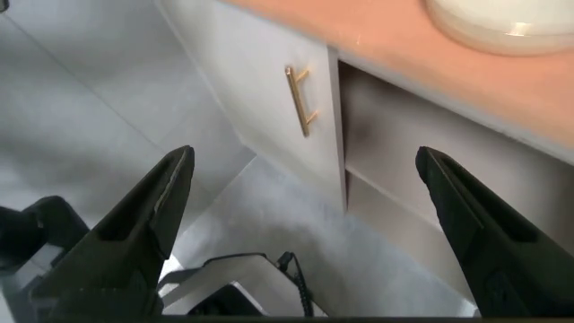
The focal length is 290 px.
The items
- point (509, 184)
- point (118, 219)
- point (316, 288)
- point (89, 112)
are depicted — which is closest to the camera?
point (118, 219)

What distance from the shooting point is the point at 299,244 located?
95.1 centimetres

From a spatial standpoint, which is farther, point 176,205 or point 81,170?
point 81,170

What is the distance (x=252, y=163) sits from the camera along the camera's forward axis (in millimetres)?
1102

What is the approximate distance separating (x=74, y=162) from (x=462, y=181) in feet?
2.548

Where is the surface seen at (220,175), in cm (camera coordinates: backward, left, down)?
(-105.2, 23.0, 5.3)

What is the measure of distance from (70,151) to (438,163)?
2.444ft

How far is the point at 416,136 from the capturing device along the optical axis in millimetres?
507

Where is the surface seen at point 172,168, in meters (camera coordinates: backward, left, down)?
(-0.107, 0.041, 0.003)

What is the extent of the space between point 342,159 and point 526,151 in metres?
0.298

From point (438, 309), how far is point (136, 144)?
3.029 ft

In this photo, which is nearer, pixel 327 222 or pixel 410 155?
pixel 410 155

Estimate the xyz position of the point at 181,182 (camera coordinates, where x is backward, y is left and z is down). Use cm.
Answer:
(-10.9, 3.8, 0.8)

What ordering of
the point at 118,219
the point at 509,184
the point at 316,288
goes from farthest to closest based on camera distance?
1. the point at 316,288
2. the point at 509,184
3. the point at 118,219

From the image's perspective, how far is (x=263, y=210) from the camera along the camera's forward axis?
1026 mm

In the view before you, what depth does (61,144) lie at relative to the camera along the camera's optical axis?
61.7cm

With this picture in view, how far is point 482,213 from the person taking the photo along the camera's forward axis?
85 mm

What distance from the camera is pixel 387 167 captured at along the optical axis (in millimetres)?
497

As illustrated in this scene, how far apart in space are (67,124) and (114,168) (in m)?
0.170

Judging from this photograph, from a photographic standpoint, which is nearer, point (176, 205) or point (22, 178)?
point (176, 205)

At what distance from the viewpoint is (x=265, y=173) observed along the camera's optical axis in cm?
107.3

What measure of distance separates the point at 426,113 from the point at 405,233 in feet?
1.030

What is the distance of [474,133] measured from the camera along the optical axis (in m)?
0.486
